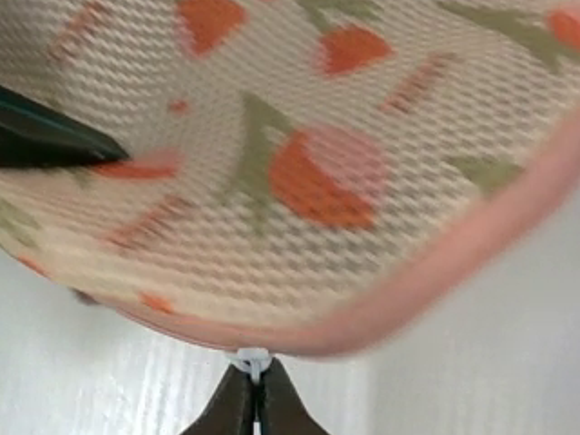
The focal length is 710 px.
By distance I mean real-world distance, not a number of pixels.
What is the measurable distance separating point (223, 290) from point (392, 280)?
3.1 centimetres

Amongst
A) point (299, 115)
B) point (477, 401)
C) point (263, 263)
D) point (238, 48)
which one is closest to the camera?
point (263, 263)

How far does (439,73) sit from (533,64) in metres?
0.020

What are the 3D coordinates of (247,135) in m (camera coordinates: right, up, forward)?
(-0.010, 0.018, 0.158)

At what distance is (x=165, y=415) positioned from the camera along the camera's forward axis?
0.754ft

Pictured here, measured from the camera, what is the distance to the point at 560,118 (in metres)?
0.145

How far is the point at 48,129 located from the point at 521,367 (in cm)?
15.9

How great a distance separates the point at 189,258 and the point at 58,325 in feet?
0.407

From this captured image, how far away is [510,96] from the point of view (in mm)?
149

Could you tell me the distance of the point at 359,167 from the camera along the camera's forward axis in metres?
0.143

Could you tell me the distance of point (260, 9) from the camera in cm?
18.6

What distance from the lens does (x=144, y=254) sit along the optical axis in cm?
13.8

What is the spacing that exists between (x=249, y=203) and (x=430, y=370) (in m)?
0.112

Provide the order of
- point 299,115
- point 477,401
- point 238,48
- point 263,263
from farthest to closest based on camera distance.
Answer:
point 477,401, point 238,48, point 299,115, point 263,263

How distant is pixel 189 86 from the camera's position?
176 millimetres

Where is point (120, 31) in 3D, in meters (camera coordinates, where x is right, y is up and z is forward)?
(-0.043, 0.046, 0.181)

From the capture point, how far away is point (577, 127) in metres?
0.145

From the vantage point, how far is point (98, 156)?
6.24 inches

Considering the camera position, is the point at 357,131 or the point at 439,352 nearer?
the point at 357,131

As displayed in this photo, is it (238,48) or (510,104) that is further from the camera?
(238,48)

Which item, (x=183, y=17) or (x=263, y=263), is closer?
(x=263, y=263)

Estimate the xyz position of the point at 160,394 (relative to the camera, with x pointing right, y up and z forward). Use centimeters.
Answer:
(-4.3, -5.9, 23.2)

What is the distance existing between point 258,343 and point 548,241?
0.446 ft
